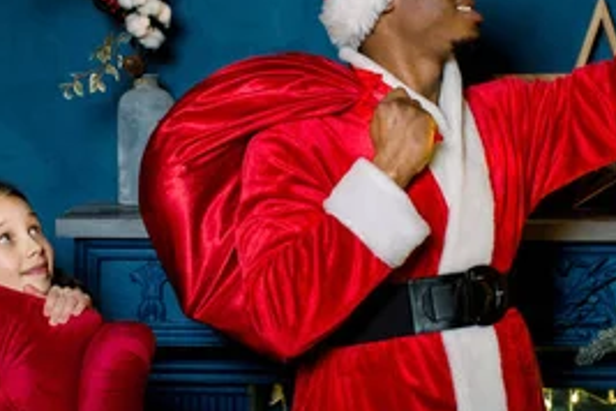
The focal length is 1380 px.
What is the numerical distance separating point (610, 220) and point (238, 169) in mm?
931

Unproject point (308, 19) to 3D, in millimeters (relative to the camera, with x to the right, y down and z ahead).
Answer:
(0, -426, 3171)

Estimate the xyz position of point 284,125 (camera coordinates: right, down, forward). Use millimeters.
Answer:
(-38, -130, 2267)

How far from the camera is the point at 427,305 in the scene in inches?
87.4

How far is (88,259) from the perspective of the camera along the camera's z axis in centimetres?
289

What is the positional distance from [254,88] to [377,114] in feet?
0.72

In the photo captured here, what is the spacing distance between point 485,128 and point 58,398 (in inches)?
34.9

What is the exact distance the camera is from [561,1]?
10.4ft

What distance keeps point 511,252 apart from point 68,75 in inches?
50.5

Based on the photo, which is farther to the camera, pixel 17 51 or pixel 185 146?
pixel 17 51

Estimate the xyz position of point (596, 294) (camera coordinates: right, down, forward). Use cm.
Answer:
(59, 18, 288)

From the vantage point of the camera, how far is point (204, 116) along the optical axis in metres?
2.25

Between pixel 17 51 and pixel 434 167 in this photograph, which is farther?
pixel 17 51

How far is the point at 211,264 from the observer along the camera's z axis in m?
2.16

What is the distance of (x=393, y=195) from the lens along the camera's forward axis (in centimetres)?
208

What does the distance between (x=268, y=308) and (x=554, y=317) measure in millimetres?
962

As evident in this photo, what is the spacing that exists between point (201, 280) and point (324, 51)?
1.13 meters

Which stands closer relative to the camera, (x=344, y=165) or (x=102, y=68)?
(x=344, y=165)

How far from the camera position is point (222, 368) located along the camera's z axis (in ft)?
9.58

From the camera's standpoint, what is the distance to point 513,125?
94.2 inches

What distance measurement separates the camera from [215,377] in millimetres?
2929
